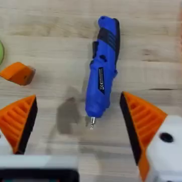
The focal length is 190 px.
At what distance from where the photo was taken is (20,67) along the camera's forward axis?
1.072 ft

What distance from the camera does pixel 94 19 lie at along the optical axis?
40.8 cm

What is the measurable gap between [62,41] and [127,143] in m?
0.255

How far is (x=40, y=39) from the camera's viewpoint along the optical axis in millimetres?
397

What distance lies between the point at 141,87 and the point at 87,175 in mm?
213

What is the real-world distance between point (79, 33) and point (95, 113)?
0.594 ft

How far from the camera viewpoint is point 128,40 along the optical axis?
1.339 ft

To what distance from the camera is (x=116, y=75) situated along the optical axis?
1.244ft

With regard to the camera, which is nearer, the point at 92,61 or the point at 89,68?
the point at 92,61

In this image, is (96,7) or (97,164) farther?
(96,7)

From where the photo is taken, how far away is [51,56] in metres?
0.395

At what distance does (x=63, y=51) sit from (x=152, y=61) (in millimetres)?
193

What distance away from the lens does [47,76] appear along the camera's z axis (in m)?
0.391

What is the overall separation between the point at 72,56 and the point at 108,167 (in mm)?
242

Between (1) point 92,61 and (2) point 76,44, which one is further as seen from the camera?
(2) point 76,44

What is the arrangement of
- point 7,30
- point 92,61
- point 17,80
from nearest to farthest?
point 17,80, point 92,61, point 7,30

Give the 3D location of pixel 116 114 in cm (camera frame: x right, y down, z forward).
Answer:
(5.2, 4.9, 39.2)

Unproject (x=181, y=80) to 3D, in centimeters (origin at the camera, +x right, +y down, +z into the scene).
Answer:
(18.8, -2.3, 40.6)

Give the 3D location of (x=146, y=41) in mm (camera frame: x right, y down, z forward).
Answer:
(120, -107, 410)

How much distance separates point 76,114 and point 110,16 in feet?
0.745

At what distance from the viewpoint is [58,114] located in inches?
15.16

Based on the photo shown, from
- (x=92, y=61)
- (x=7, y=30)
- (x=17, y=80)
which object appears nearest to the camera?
(x=17, y=80)

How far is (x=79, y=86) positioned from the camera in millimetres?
393
